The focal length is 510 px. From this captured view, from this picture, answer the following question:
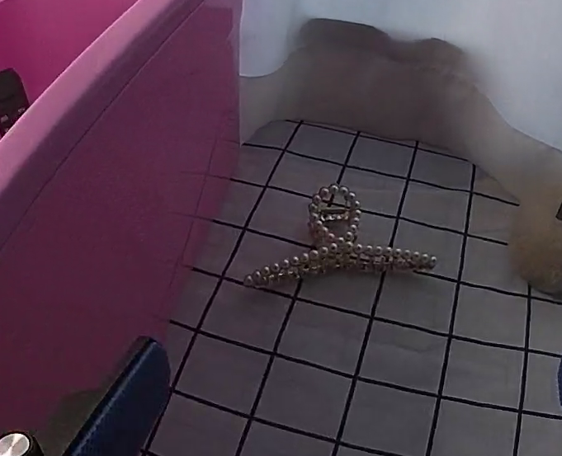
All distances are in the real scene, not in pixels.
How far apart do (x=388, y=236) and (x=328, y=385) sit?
0.359ft

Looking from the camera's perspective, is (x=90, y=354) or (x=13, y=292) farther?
(x=90, y=354)

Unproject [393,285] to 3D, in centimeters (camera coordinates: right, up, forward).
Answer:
(6.7, -3.5, 30.1)

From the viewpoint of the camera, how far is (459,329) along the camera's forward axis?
0.28m

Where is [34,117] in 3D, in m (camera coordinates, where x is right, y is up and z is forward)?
(-0.066, 0.027, 0.120)

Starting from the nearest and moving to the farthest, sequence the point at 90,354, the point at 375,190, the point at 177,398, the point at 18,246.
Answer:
the point at 18,246 < the point at 90,354 < the point at 177,398 < the point at 375,190

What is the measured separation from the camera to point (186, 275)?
1.018ft

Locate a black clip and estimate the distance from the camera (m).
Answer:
(7, 100), 0.243 m

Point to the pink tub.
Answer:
(51,187)

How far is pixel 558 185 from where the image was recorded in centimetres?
29.1

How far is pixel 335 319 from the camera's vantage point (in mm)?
288

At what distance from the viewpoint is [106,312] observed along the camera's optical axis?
0.20 meters

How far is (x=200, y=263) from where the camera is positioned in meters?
0.32

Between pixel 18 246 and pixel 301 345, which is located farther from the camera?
pixel 301 345

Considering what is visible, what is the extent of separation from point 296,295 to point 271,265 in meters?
0.02

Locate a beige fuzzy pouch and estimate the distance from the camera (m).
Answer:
[559,241], 0.267 m

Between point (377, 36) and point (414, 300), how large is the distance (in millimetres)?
184

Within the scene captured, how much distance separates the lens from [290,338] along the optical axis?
0.28 metres

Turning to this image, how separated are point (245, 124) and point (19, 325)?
264 millimetres

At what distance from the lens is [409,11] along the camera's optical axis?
12.35 inches
